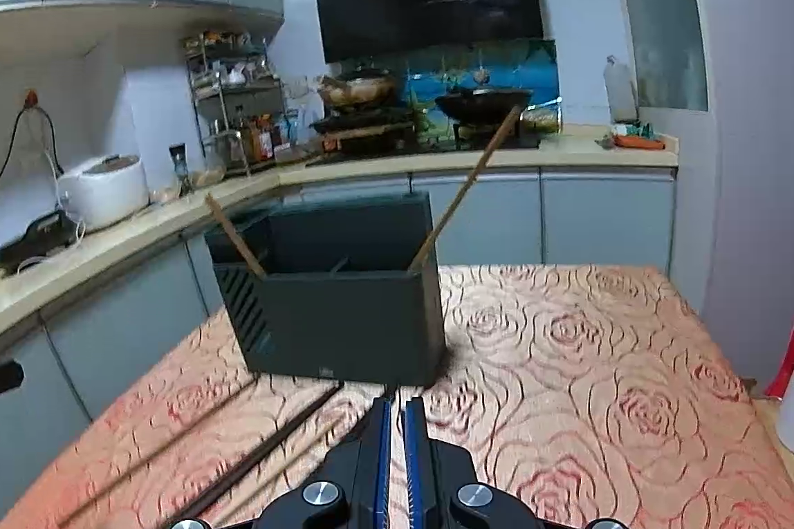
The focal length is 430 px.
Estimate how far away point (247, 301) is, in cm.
39.8
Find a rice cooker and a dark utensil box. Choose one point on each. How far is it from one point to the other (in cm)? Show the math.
Rice cooker: pixel (103, 190), depth ~ 96.6 cm
Dark utensil box: pixel (337, 305), depth ~ 36.7 cm
Difference across the image ~ 85.3 cm
Depth difference = 96.6 - 36.7 = 59.9 cm
Distance = sqrt(difference across the image**2 + depth difference**2) = sqrt(85.3**2 + 59.9**2) = 104.2 cm
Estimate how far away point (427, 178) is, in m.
1.165
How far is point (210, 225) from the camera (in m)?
1.034
